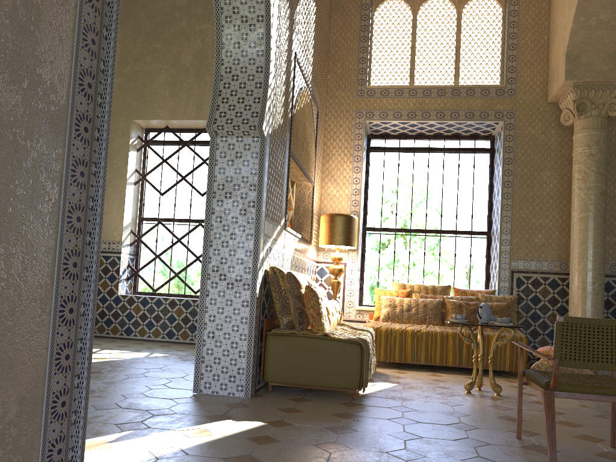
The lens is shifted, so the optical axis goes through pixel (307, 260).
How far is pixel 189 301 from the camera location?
38.2ft

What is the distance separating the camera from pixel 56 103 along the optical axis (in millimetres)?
2553

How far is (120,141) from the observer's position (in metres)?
12.2

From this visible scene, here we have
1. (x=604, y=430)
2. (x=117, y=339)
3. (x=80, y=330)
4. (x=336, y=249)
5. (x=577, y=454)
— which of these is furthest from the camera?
(x=117, y=339)

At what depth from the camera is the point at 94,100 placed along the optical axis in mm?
2850

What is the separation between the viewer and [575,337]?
4370 millimetres

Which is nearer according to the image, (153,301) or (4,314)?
(4,314)

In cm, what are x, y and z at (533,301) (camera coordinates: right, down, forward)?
(446, 81, 1052)

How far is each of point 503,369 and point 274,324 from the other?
4537 millimetres

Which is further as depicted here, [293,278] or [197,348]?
[293,278]

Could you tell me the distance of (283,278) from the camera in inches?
273

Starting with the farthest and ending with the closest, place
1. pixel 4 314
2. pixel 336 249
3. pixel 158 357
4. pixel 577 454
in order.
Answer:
pixel 336 249 > pixel 158 357 > pixel 577 454 > pixel 4 314

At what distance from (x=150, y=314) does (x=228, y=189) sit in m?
6.26

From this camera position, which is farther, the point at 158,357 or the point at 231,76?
the point at 158,357

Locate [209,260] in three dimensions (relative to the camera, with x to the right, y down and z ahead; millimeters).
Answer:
(-1182, -7, 6404)

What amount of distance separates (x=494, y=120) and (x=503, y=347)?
4.68m

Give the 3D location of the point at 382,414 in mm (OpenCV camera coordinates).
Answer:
(810, 1672, 5804)

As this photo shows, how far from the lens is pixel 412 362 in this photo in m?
9.52

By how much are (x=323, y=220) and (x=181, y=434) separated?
6.27 meters

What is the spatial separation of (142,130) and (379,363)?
7.76 m

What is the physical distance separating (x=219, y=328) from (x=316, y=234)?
492 cm

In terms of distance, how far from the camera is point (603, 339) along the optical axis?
4329 millimetres

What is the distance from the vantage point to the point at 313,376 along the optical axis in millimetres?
6480
